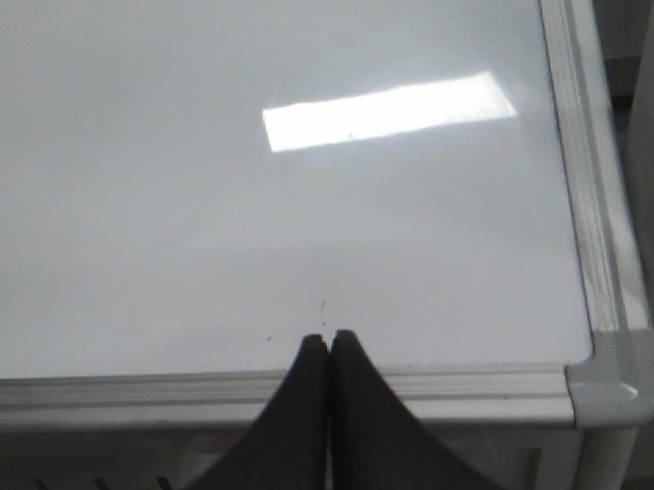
**Question:** Tell me how far into the scene the surface at (399, 284) sits, measured from the camera. Give it in metres.
**Answer:** 0.196m.

**Question:** Where along the depth axis is the surface at (580, 72), counting from the camera (metres)?
**Answer:** 0.205m.

**Question:** 0.1m — is the surface at (424, 368) closer than that to the camera?
**Answer:** No.

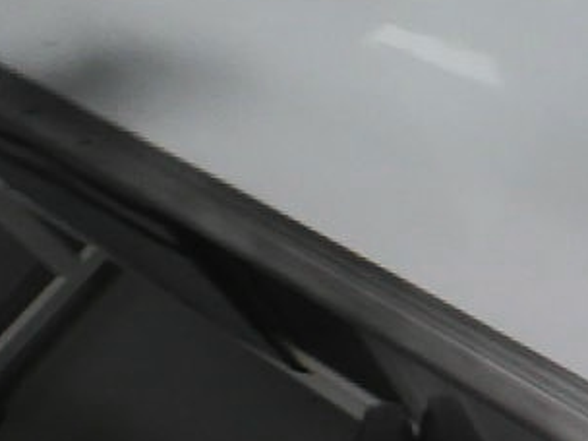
**Question:** Tell me how far into the scene the surface at (58, 265) sits, measured from the camera. Give it in metres.
**Answer:** 1.423m.

**Question:** Where along the depth axis is the surface at (339, 142), counting from the camera (metres)?
**Answer:** 0.280m.

**Question:** 0.3m — is the surface at (575, 329) closer than that to the camera?
**Answer:** Yes.

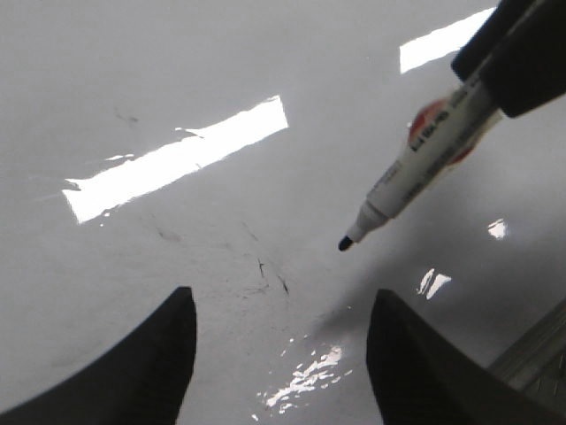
**Question:** Tell me how far into the scene the surface at (210, 188) sits, measured from the camera. Give it in metres.
**Answer:** 0.232m.

**Question:** Where along the depth axis is the surface at (543, 135), counting from the camera (metres)?
**Answer:** 0.324m.

**Question:** 0.08m — is the surface at (21, 180) closer than that to the camera?
**Answer:** No.

